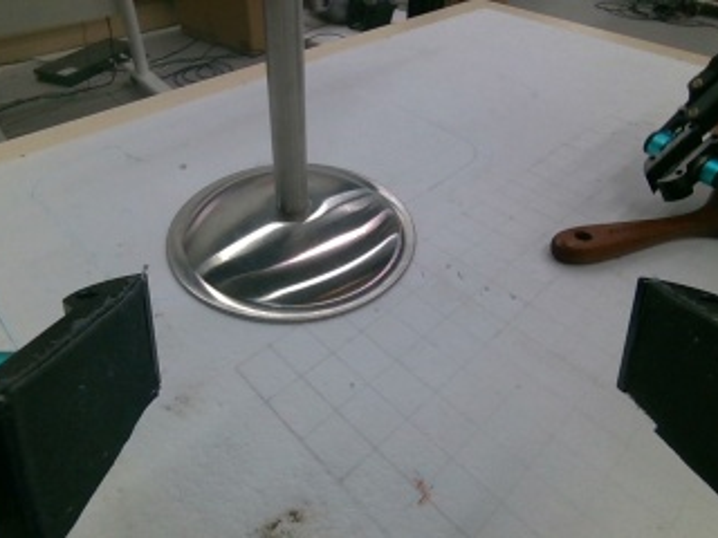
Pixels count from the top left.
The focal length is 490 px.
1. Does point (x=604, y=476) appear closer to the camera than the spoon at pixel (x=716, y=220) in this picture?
Yes.
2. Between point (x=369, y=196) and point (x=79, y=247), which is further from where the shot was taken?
Point (x=369, y=196).
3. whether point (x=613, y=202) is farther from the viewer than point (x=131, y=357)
Yes.
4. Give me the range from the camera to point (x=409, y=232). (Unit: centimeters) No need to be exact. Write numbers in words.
Thirty centimetres.
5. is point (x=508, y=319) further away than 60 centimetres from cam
No.
